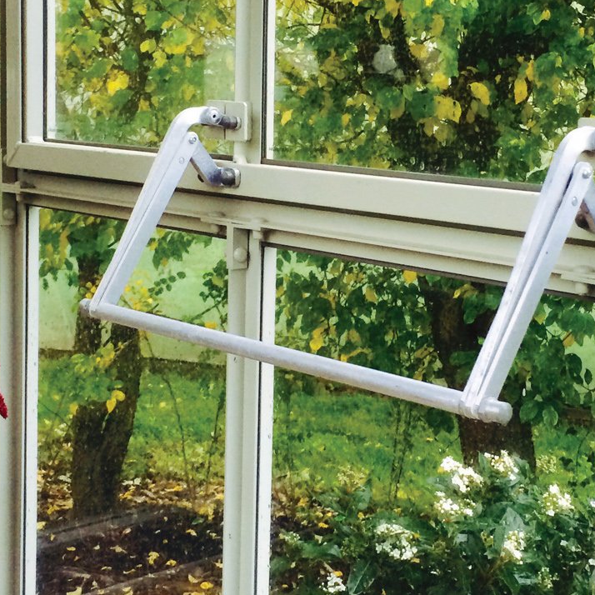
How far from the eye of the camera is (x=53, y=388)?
2.37 metres

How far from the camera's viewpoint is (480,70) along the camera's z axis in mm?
1551

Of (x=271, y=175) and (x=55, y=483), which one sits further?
(x=55, y=483)

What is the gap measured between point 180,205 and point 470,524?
0.72m

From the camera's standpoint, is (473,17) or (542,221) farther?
(473,17)

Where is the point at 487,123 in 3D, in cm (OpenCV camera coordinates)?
(25, -23, 156)

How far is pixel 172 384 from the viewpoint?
2.12 m

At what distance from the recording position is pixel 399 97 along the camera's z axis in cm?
166

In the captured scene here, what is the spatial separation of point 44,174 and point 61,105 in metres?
0.14

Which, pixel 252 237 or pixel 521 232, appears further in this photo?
pixel 252 237

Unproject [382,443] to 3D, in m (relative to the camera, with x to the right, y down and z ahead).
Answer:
(0.12, 0.21, 1.75)

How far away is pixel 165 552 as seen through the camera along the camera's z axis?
7.08 ft

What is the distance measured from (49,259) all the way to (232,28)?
26.8 inches

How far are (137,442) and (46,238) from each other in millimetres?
447

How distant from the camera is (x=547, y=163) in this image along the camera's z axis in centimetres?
150

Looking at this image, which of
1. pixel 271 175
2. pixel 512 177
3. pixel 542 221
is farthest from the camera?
pixel 271 175

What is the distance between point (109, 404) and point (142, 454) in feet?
0.42

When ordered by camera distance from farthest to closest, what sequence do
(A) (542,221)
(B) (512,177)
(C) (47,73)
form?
(C) (47,73), (B) (512,177), (A) (542,221)

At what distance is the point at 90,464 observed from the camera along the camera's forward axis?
2294 millimetres

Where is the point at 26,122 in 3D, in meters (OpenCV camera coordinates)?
(-0.52, -0.34, 2.31)

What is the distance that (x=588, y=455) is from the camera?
1505mm

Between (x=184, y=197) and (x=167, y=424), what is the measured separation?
419 millimetres

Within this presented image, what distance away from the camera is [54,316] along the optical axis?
2.35 m
